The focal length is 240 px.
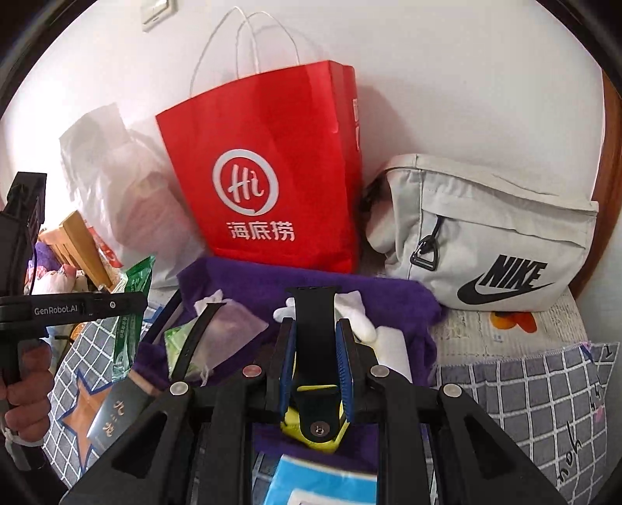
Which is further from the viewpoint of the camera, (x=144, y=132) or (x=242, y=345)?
(x=144, y=132)

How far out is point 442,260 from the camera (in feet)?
0.783

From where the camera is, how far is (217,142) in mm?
223

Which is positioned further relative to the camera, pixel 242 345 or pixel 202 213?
pixel 202 213

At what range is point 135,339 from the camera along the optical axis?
0.146 m

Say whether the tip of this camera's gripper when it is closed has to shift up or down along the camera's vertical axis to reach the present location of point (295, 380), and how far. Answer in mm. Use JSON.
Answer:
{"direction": "down", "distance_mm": 21}

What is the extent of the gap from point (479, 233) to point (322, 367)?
0.686 feet

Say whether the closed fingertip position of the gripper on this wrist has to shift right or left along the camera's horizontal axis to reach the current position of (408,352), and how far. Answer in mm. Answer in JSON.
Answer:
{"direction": "right", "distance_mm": 92}

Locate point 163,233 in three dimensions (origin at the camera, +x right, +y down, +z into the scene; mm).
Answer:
(-234, -48, 313)

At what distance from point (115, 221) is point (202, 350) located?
0.218 meters

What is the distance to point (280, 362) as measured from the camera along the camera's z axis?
0.085m

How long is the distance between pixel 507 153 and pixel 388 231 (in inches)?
9.46

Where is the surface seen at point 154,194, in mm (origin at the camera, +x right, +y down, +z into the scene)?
(-254, -111, 304)

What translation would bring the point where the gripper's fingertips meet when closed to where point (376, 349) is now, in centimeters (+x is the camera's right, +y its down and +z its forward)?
(5.3, 3.8, 6.9)

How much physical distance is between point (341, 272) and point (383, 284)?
0.056 meters

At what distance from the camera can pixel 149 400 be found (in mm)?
164

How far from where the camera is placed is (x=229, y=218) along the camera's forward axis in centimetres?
29.6

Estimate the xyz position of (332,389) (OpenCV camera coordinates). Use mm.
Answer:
(8, 62, 107)

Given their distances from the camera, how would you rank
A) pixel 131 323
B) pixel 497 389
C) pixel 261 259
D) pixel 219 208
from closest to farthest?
pixel 131 323 < pixel 497 389 < pixel 219 208 < pixel 261 259

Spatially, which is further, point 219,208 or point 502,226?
point 219,208

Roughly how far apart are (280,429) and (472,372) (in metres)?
0.208

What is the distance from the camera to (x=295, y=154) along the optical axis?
21.7cm

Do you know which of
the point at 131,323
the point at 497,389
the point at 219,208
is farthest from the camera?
the point at 219,208

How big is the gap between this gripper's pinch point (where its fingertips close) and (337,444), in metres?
0.123

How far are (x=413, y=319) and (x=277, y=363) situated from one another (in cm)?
19.6

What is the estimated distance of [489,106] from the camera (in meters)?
0.211

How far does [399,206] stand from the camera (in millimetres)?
245
